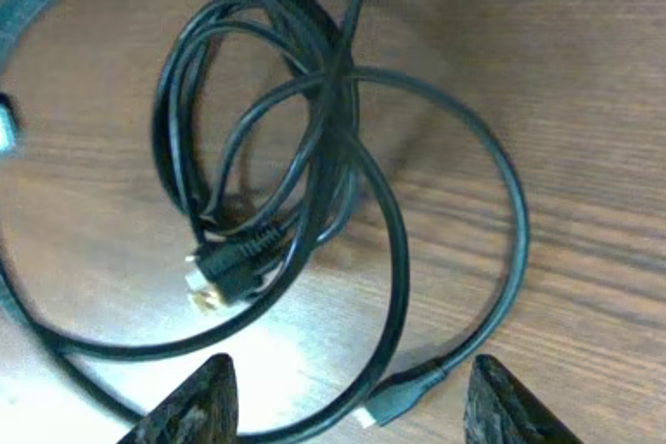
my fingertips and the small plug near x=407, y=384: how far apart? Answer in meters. 0.150
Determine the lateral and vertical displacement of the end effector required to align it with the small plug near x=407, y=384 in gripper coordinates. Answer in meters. right 0.025; down 0.100
